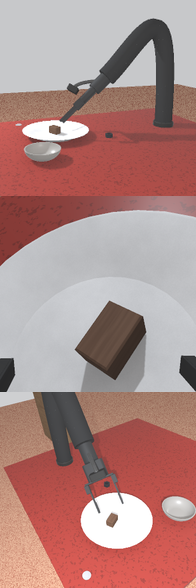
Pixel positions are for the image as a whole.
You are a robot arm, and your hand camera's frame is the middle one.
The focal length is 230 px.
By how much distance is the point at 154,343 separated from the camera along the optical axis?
16.2 centimetres

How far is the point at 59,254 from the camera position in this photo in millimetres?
217

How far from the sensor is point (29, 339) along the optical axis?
0.624 ft

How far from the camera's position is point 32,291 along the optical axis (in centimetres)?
21.1

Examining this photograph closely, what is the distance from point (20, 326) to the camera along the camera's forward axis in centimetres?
19.8

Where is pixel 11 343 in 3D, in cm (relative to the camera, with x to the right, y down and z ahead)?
(-7.4, 4.2, 19.1)

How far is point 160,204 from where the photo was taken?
0.238 m

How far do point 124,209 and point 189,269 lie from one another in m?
0.106

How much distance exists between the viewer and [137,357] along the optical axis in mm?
160

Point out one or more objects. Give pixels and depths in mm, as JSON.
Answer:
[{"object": "block", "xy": [112, 339], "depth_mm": 142}]

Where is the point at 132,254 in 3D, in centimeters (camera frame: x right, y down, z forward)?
(2.8, -3.3, 20.1)

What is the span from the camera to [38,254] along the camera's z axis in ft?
0.718
